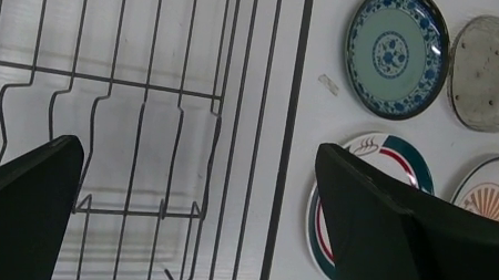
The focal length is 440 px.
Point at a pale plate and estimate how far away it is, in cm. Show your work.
Pixel: (488, 72)
Endpoints: (486, 132), (493, 16)
Apparent size = sqrt((493 - 486)**2 + (132 - 16)**2) = 116 px
Physical size ~ 15.1 cm
Distance = focal length * physical size / apparent size = 440 * 15.1 / 116 = 57.3 cm
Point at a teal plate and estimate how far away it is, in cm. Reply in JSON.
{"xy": [396, 50], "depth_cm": 49.6}
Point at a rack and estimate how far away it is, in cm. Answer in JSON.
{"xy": [298, 51], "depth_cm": 33.4}
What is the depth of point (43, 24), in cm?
35.5
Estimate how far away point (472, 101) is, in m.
0.551
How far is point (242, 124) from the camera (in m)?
0.431
